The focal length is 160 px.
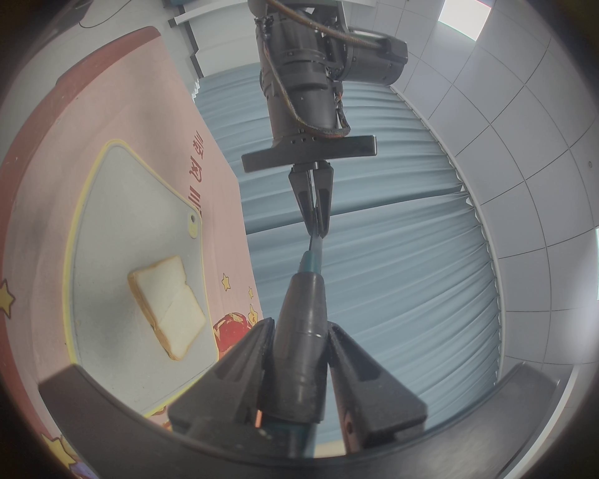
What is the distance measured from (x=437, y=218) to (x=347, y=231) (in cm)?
87.1

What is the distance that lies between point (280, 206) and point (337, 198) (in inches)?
16.24

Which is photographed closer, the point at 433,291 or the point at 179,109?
the point at 179,109

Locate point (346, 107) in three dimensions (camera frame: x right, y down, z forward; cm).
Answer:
(49.6, -137.5, 137.3)

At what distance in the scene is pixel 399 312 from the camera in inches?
37.93

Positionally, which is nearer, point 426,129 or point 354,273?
point 354,273

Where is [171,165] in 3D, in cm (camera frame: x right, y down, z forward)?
(-20.0, -11.4, 20.0)

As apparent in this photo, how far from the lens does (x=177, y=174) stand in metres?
0.215

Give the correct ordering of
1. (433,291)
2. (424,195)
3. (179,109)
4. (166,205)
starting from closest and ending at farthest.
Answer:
1. (166,205)
2. (179,109)
3. (433,291)
4. (424,195)

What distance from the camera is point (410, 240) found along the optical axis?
3.579 ft

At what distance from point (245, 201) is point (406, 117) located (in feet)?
6.722

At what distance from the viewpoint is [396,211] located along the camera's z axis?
1.143 m

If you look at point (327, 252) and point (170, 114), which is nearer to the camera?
point (170, 114)

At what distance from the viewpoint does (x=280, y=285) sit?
102.3 cm

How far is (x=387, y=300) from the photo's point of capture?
0.988 meters

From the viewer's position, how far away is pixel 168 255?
16.7 cm

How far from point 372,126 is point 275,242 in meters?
1.463

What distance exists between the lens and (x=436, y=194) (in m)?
1.184

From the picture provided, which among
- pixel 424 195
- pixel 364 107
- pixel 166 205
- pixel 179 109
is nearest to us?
pixel 166 205

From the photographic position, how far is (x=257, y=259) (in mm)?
1028

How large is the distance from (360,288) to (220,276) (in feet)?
3.114

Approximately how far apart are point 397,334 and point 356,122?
1855 millimetres

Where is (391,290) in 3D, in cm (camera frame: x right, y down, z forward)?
(64.4, 36.7, 100.4)
